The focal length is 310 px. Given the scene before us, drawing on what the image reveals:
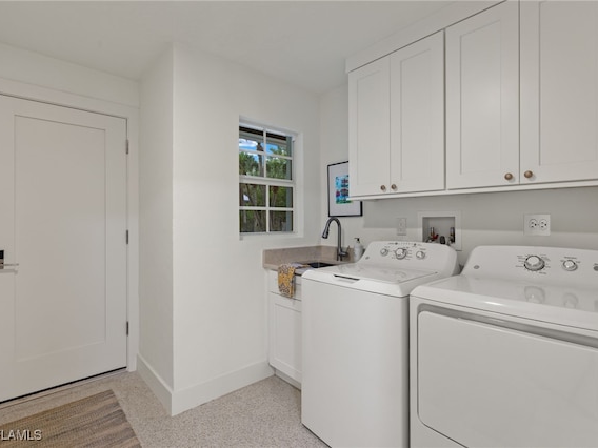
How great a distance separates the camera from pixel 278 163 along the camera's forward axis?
2796mm

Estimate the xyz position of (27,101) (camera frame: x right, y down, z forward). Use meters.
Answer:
(-1.92, -0.87, 2.26)

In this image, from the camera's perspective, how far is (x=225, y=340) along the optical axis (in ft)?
7.56

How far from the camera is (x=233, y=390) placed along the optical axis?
231cm

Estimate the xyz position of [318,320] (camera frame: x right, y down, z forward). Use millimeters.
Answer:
(111, 536, 1734)

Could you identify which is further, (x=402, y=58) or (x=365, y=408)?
(x=402, y=58)

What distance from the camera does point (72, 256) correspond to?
245 cm

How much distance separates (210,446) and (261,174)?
191cm

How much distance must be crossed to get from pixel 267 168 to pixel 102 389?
6.95 ft

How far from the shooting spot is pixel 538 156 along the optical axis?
4.57ft

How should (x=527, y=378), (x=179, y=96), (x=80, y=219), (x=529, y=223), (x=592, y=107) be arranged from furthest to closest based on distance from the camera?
(x=80, y=219), (x=179, y=96), (x=529, y=223), (x=592, y=107), (x=527, y=378)

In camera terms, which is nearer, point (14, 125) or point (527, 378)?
point (527, 378)

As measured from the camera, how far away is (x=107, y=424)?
1.96 meters

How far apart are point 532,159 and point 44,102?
3.12 metres

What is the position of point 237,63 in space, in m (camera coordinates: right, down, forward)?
(-0.46, -1.21, 2.37)

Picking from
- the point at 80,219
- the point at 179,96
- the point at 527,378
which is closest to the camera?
the point at 527,378

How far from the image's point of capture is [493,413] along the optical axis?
1134mm

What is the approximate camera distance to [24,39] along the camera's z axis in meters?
2.08

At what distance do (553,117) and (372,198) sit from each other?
3.41 ft

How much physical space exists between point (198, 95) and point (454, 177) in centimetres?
174

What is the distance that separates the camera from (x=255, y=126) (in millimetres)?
2597

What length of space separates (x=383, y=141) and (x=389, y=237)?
0.75 m

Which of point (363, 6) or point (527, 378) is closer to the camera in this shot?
point (527, 378)
